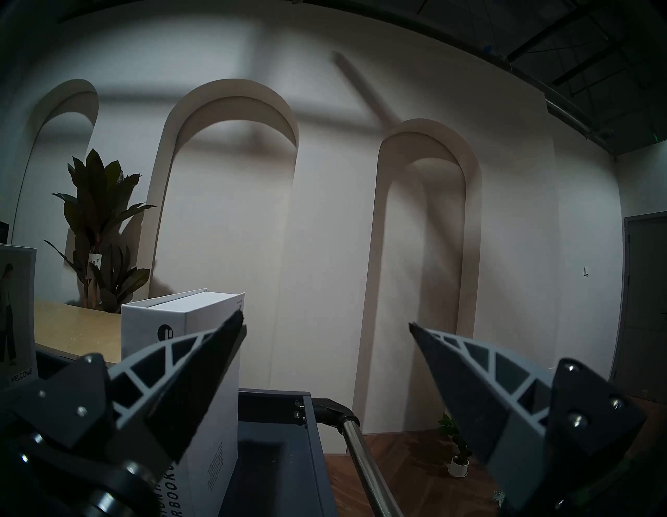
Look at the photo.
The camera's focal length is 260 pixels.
For my depth test, please say which of the point at x=223, y=140 and the point at x=220, y=474 is the farther object. Tell me briefly.
Answer: I'd go with the point at x=223, y=140.
Next: depth of the point at x=356, y=107 minus depth of the point at x=234, y=444. [meters] No need to be exact. Tell me briefly.
Answer: Roughly 1.3 metres farther from the camera.
So how far away from us is the point at x=469, y=137 in this picture, in meters? No need to be exact. Tell me briefly.
Answer: It's 1.8 metres away.
Where along the depth axis is the point at x=333, y=313, counting from the camera, in meters? No need to be exact. Tell me briefly.
Answer: About 1.5 metres.
how far the point at x=234, y=444 from the point at x=469, y=137
[meters] No need to be exact. Tell me briefly.
Answer: My estimate is 2.2 metres.
